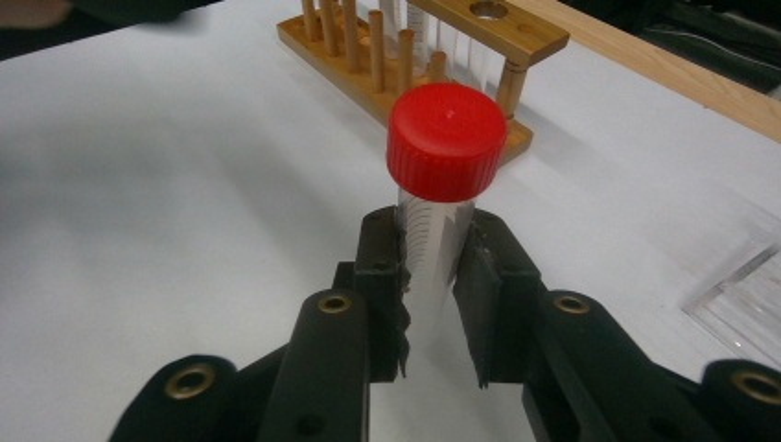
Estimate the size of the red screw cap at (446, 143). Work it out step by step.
Physical size ≈ 1.8 cm
Endpoints: (446, 83), (446, 201)
Size in pixels = 201 - 83 = 118 px
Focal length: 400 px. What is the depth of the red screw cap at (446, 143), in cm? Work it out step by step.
Distance = focal length * physical size / size in pixels = 400 * 1.8 / 118 = 6.1 cm
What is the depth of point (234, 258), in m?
0.228
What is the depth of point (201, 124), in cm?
29.9
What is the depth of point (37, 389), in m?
0.183
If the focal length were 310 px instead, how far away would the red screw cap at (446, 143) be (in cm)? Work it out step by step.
Distance = focal length * physical size / size in pixels = 310 * 1.8 / 118 = 4.7 cm
